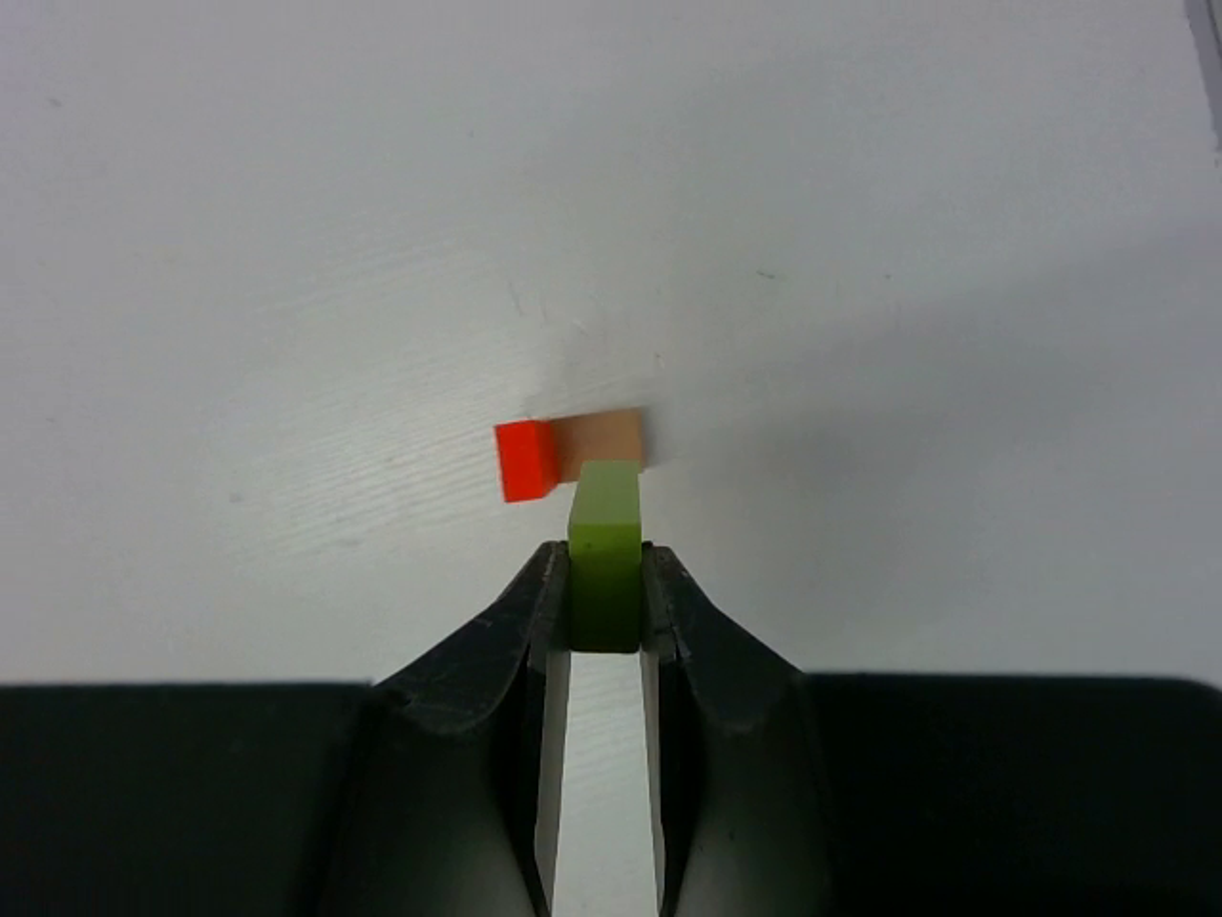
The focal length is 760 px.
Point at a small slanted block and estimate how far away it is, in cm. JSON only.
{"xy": [604, 520], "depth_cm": 13.5}
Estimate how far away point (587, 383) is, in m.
0.299
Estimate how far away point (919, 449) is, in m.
0.294
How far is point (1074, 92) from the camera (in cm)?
28.4
